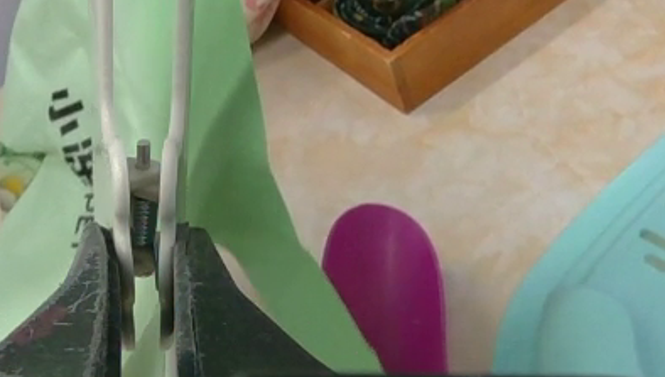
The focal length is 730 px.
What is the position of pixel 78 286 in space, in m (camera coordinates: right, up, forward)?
(-0.037, -0.015, 0.104)

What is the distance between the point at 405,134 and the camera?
18.80 inches

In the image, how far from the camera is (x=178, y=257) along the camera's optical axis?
12.2cm

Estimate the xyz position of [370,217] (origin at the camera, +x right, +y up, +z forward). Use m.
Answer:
(0.017, -0.014, 0.379)

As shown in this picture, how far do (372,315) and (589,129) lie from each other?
173mm

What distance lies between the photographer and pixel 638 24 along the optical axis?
1.586 ft

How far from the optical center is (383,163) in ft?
1.535

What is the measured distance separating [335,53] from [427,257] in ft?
0.667

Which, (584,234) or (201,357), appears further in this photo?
(584,234)

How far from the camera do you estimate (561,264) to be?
272mm

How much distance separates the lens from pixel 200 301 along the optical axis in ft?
0.331

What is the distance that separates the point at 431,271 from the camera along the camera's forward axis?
1.198 ft

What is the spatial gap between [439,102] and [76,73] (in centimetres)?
30.2

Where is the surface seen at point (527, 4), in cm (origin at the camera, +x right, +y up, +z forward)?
(12.2, 11.8, 49.4)

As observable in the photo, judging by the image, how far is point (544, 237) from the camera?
40.6 centimetres

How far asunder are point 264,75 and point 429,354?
277 mm

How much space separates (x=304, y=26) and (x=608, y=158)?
0.224m

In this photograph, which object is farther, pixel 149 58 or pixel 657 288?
pixel 657 288

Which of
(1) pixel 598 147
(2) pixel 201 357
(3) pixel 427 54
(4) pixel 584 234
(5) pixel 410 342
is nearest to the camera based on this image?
(2) pixel 201 357

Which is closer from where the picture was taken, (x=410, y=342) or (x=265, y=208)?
(x=265, y=208)

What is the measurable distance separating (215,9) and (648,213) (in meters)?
0.175

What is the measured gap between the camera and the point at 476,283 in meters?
0.399

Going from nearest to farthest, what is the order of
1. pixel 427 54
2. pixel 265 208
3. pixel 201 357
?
pixel 201 357 → pixel 265 208 → pixel 427 54
